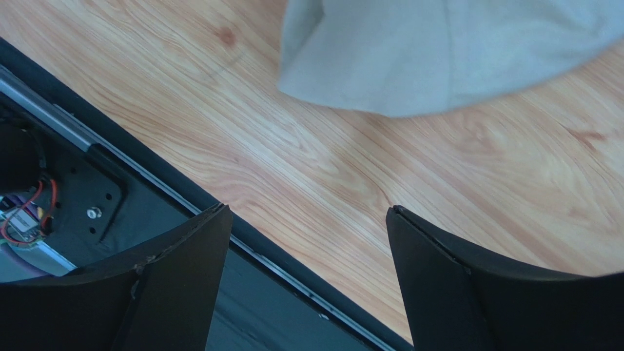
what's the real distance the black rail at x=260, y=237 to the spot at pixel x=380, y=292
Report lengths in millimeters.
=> 109 millimeters
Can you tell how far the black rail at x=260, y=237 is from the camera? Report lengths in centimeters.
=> Estimated at 26.9 centimeters.
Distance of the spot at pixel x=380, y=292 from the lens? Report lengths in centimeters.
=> Approximately 25.8 centimeters.
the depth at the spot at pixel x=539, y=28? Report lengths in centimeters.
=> Around 19.9 centimeters.
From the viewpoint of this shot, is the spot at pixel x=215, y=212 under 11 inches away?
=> yes
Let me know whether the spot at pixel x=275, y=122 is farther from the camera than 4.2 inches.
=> yes
